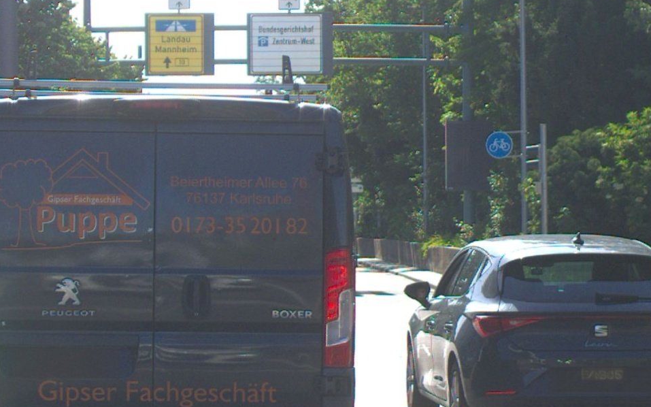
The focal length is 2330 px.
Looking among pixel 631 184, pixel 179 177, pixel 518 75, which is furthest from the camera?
pixel 518 75

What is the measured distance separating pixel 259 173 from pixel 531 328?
3.96m

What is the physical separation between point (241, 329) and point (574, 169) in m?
38.2

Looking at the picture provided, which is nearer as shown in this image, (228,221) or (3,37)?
(228,221)

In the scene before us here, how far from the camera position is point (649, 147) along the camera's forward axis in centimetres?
4828

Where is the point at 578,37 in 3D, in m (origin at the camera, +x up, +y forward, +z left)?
(3.81, 54.14, -5.84)

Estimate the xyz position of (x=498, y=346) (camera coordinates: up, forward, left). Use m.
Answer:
(-0.91, 14.96, -1.11)

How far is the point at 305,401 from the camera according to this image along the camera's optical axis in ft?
37.0

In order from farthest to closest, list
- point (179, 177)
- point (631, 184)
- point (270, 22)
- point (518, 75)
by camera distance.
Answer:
point (270, 22) → point (518, 75) → point (631, 184) → point (179, 177)

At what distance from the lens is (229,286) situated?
11.2 metres

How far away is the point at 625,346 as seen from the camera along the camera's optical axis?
14.7 m

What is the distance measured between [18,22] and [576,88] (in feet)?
44.7

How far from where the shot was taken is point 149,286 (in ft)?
36.9

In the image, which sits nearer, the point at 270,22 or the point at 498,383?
the point at 498,383

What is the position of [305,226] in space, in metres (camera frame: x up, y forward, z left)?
(-0.11, 11.38, 0.10)

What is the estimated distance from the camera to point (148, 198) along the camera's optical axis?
37.0ft

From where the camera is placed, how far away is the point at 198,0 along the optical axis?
63922 mm

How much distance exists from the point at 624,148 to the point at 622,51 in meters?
6.11

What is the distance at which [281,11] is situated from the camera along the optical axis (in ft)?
209

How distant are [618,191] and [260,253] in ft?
121

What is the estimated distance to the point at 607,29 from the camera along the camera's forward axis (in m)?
53.6

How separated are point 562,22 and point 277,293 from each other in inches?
1768
